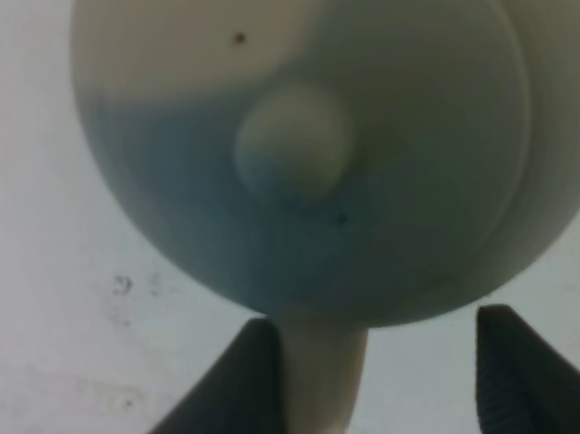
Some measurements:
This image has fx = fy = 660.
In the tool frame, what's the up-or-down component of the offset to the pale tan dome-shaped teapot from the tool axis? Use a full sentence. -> Viewed through the wrist-mounted camera, the pale tan dome-shaped teapot is displaced vertically from the gripper's boresight by 4.9 cm up.
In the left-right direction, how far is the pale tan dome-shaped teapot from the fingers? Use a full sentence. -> The side offset from the fingertips to the pale tan dome-shaped teapot works out to 0.3 cm to the left.
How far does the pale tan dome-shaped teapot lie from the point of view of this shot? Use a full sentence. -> The pale tan dome-shaped teapot has a depth from the camera of 8.4 cm.
